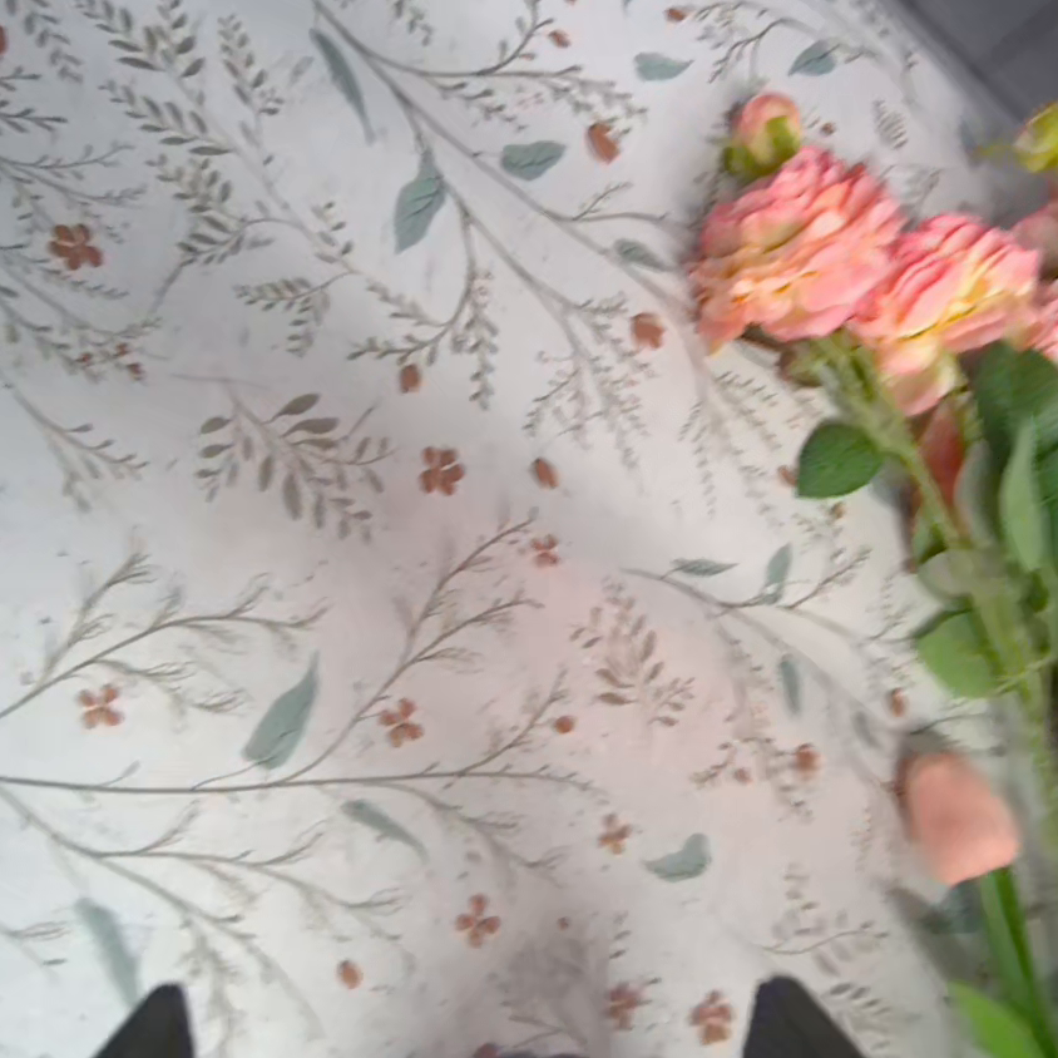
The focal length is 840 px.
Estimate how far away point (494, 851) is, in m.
0.270
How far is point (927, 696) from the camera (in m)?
0.352
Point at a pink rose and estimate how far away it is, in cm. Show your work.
Position in the image: (799, 241)
Edges: (747, 191), (839, 327)
Size in pixels = sqrt((839 - 747)^2 + (327 - 191)^2) = 164 px
True size ≈ 5.5 cm
Distance from the camera = focal length * true size / size in pixels = 840 * 5.5 / 164 = 28.2 cm
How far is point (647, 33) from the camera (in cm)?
35.6
